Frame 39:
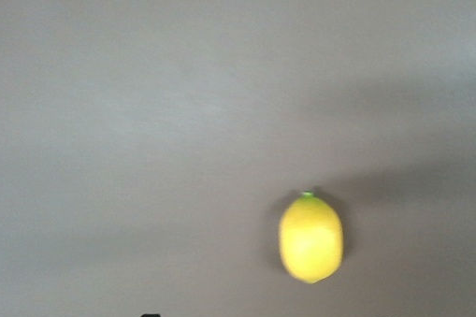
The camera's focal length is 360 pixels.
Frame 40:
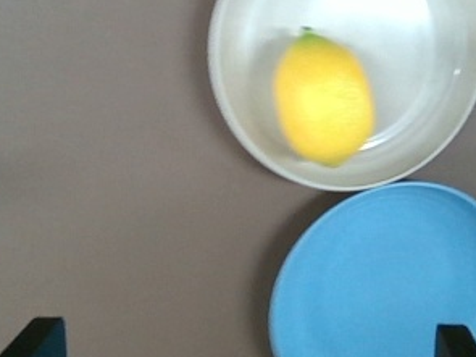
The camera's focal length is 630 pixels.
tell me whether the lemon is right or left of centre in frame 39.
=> right
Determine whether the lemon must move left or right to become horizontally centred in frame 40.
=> left
